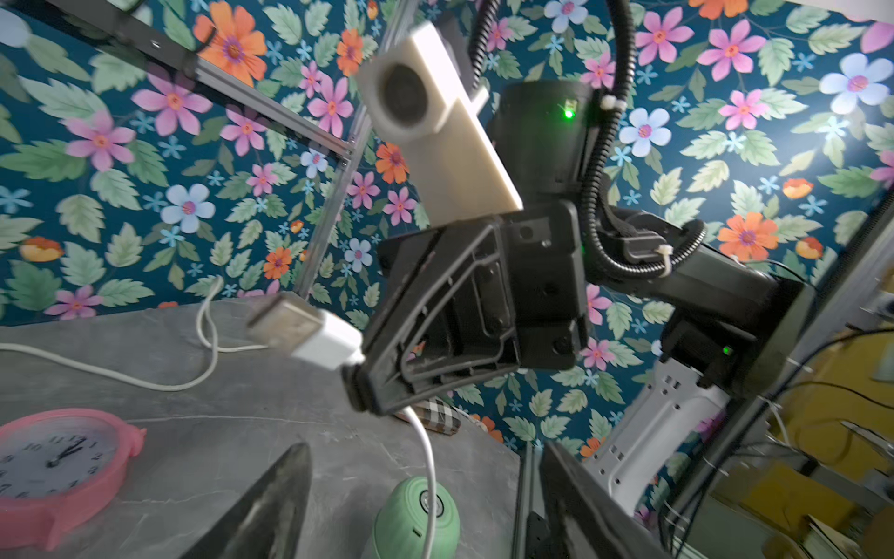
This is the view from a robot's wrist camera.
Input: Does moving the green grinder at (396, 540) a short way to the right in the image take it farther from the pink clock at (66, 451)?
Output: yes
Input: Which edge of the image, left or right, should be trimmed inward to remove the pink clock at (66, 451) while keeping the green grinder at (396, 540)?
Output: left
